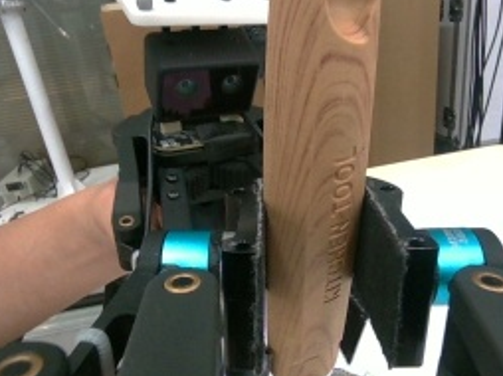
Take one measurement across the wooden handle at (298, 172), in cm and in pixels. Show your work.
Real size ~ 2.1 cm
Edges: (263, 170), (362, 176)
Size in pixels = sqrt((362 - 263)**2 + (176 - 170)**2) = 99 px
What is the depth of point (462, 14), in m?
1.95
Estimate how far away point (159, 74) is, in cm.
17.2
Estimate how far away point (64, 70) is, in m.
2.43
